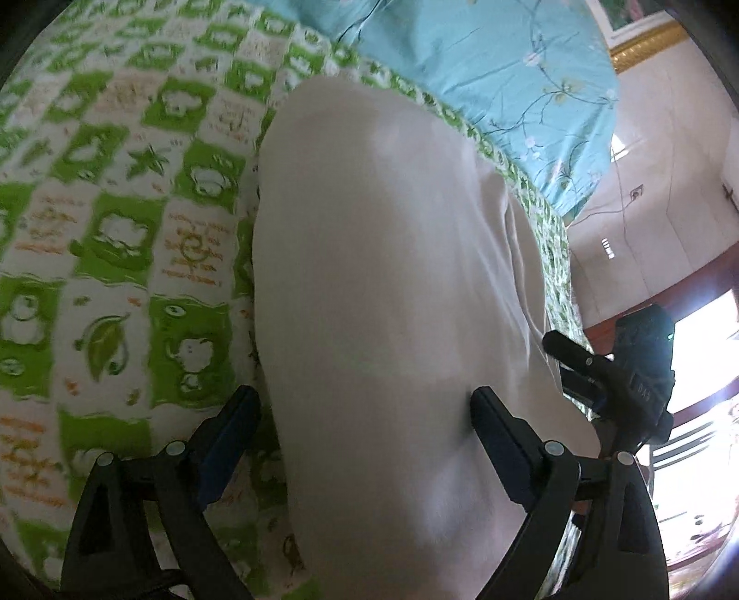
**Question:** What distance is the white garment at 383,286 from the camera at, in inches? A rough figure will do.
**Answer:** 4 inches.

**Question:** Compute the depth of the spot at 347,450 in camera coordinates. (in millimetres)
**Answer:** 86 millimetres.

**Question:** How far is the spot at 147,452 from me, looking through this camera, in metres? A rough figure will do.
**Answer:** 0.08 metres.

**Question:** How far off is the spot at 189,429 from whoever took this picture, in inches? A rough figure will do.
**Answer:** 4 inches.

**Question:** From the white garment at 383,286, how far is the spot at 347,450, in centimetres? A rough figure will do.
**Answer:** 6 centimetres.

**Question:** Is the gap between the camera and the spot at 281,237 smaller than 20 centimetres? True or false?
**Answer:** True.

